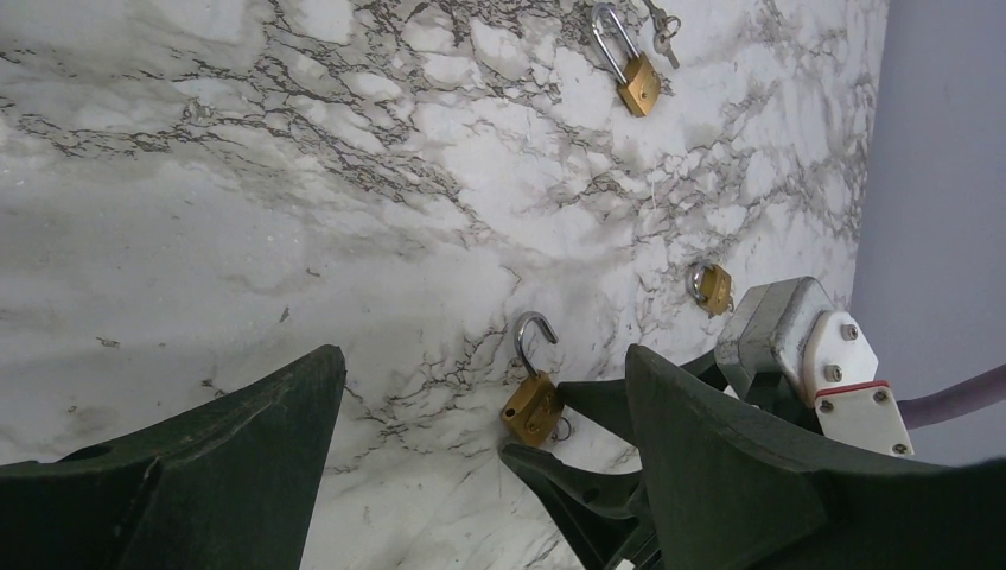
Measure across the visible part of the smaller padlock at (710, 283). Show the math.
True span ≈ 4.5 cm
Opposite edges: (710, 263), (710, 316)
Apparent span = 316 - 263 = 53 px
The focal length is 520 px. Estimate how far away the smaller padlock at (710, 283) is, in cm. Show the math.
Depth = focal length · true span / apparent span = 520 · 4.5 / 53 = 44.2 cm
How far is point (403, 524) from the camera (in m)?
0.253
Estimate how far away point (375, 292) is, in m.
0.226
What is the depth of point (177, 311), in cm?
17.6
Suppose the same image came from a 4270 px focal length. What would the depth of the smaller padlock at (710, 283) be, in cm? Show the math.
Depth = focal length · true span / apparent span = 4270 · 4.5 / 53 = 362.5 cm
